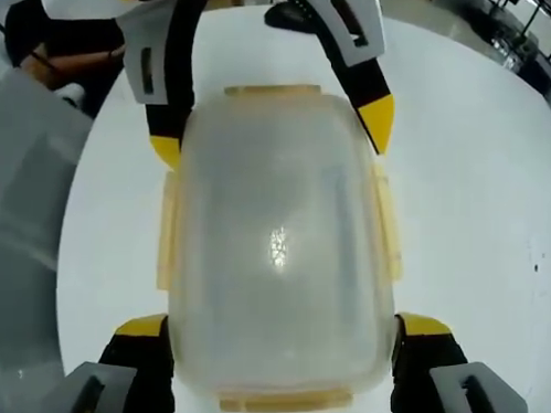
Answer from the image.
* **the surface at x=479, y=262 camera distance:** 164 mm
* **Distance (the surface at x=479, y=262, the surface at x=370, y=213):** 175 mm
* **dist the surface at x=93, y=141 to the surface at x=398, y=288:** 362 mm
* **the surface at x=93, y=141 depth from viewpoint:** 218 mm
